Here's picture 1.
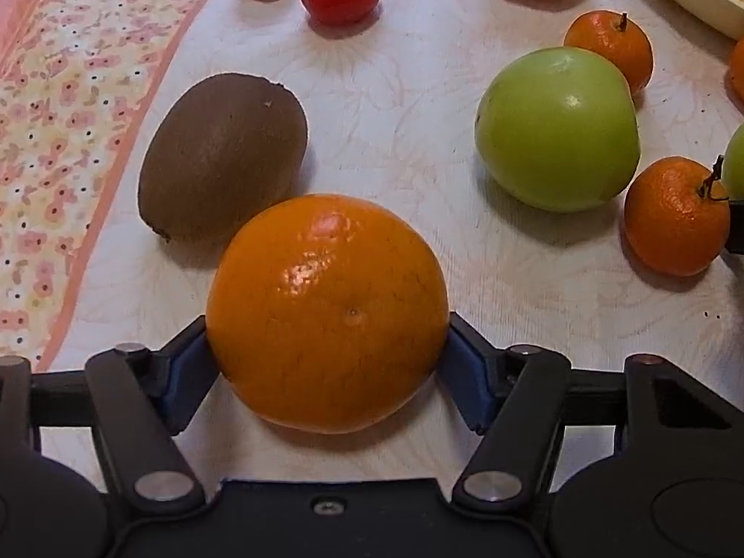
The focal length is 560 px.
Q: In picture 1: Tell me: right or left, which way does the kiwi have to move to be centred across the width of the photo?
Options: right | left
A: right
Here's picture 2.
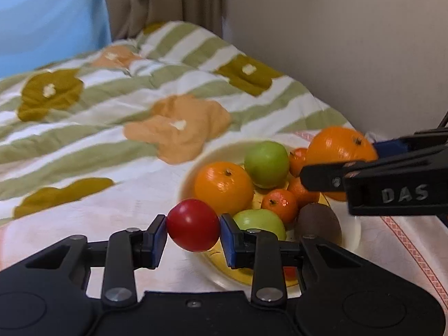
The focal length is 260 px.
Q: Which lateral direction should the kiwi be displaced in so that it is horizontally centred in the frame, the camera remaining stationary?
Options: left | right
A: left
